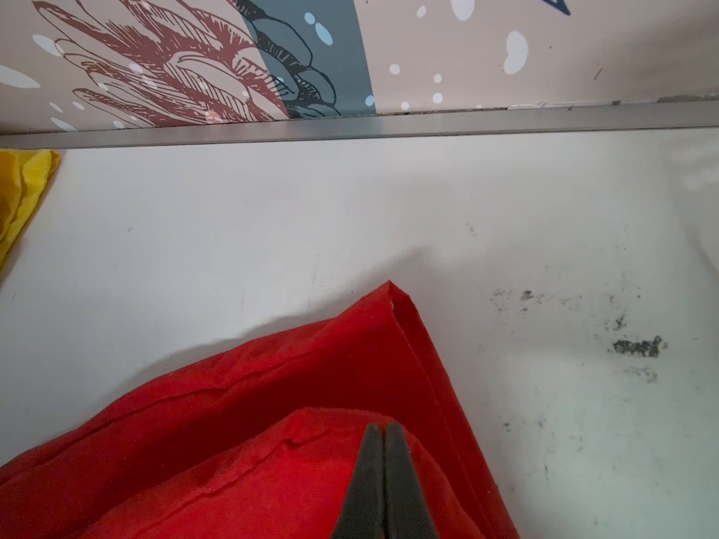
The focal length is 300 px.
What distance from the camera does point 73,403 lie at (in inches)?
9.50

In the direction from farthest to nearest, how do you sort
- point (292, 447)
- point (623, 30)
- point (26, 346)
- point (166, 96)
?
point (166, 96) > point (26, 346) > point (623, 30) > point (292, 447)

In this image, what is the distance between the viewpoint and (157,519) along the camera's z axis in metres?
0.161

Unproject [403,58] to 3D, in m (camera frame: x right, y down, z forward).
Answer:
(0.035, -0.155, 0.233)

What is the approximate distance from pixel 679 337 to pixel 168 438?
0.991 feet

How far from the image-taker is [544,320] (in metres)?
0.176

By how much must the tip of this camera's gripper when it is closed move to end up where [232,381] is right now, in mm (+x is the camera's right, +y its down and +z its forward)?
(-84, 15, 99)

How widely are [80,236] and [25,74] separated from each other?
166mm

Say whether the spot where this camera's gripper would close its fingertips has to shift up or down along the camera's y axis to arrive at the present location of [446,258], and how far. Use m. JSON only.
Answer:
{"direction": "up", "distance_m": 0.056}

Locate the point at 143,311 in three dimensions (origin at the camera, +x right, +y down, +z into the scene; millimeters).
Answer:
(-166, 30, 251)

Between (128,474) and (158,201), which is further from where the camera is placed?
(158,201)

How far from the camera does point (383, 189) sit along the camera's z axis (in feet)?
0.754

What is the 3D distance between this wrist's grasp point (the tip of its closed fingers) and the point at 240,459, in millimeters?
97

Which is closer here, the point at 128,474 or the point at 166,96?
the point at 128,474

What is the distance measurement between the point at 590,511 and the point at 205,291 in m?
0.272

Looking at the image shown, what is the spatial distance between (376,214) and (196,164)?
17.7 cm

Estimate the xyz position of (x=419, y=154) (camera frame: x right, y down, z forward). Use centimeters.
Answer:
(4.7, -8.4, 23.2)

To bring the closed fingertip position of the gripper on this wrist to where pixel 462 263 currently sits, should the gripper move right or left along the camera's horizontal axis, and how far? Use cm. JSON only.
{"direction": "right", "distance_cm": 6.3}

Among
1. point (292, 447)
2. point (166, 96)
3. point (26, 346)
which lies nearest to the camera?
point (292, 447)

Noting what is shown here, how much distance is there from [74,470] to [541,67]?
40.2cm

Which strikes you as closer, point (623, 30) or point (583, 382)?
point (583, 382)

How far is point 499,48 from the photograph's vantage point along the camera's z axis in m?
0.213

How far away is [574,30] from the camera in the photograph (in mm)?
193

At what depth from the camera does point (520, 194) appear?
20.2cm

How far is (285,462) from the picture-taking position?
0.493 feet

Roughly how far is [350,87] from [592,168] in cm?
19.9

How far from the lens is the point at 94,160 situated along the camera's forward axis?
0.320 meters
